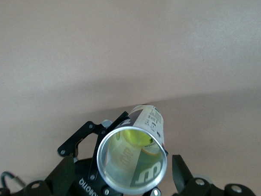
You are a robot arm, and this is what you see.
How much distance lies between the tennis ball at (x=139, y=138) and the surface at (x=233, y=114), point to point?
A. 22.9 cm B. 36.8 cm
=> A
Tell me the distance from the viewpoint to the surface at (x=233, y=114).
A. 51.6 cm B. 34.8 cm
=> B
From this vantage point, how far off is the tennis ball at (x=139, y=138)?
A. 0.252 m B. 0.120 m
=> A
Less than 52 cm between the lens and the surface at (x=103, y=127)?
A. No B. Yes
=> B
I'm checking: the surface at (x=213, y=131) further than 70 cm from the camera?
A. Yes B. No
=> B
